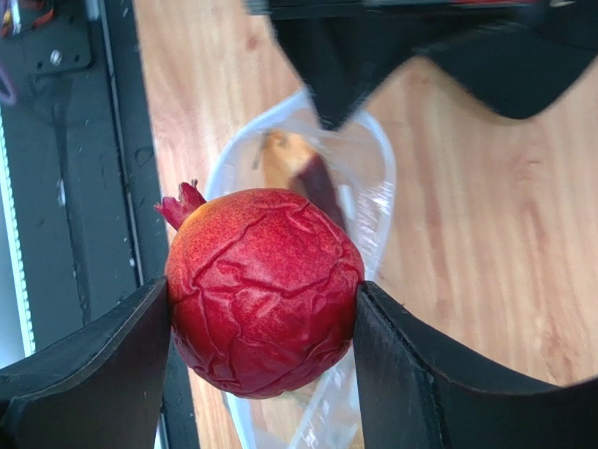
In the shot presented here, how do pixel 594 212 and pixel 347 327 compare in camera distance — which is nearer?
pixel 347 327

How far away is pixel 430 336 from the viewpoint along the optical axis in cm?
9.9

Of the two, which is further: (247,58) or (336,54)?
(247,58)

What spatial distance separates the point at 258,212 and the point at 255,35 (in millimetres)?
397

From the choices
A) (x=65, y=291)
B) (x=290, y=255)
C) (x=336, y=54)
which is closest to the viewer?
(x=290, y=255)

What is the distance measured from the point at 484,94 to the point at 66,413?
465 mm

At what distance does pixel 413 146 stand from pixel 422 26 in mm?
307

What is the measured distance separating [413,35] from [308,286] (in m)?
0.117

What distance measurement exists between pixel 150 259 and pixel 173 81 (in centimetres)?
18.6

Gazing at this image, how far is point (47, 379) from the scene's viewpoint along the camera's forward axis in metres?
0.069

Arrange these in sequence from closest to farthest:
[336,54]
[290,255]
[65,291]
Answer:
[290,255], [336,54], [65,291]

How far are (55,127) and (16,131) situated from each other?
0.141ft

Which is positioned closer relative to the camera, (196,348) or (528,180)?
(196,348)

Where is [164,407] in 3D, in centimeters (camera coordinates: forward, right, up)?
(48.4, -14.3, -19.4)

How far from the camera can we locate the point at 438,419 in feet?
0.233

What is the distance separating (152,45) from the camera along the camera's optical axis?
0.481 metres

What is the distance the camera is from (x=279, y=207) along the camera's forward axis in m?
0.139

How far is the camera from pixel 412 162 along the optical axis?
0.484m

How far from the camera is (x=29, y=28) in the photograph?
0.469 meters

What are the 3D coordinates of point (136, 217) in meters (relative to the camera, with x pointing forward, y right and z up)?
(0.486, -0.172, 0.008)

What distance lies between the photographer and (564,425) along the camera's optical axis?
4.7 centimetres

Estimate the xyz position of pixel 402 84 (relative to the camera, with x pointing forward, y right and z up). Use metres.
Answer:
(0.485, 0.102, 0.139)

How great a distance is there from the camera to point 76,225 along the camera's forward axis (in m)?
0.473
